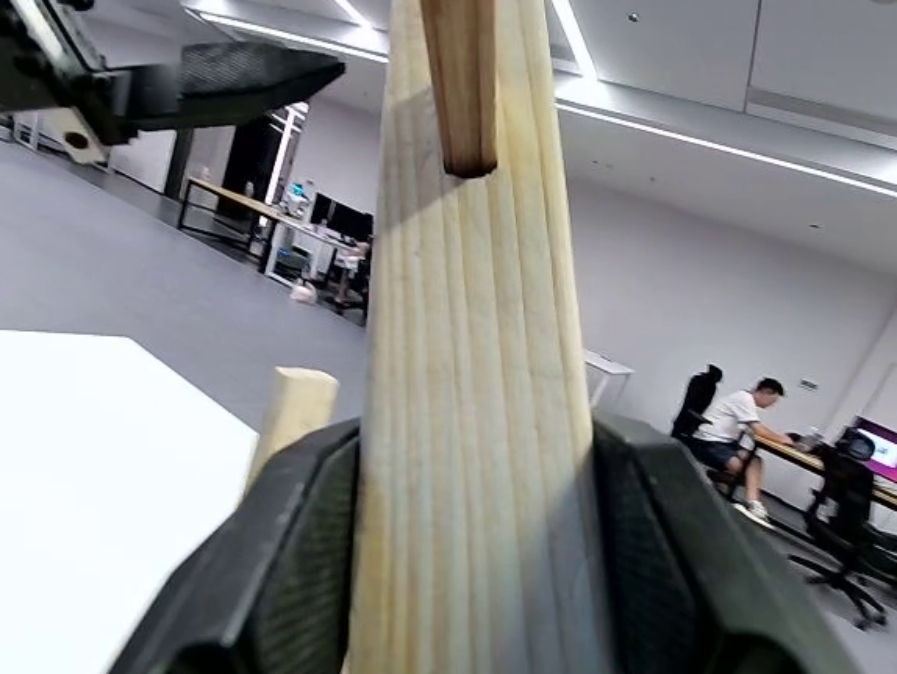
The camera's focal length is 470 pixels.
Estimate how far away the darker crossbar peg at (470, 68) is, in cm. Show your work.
Physical span ~ 1.1 cm
Endpoints: (430, 69), (494, 68)
Span in the image = sqrt((494 - 430)**2 + (69 - 68)**2) = 64 px
Distance = focal length * physical span / span in the image = 470 * 1.1 / 64 = 8.1 cm
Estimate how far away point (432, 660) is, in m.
0.071
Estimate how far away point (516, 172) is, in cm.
9.5
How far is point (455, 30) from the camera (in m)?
0.071
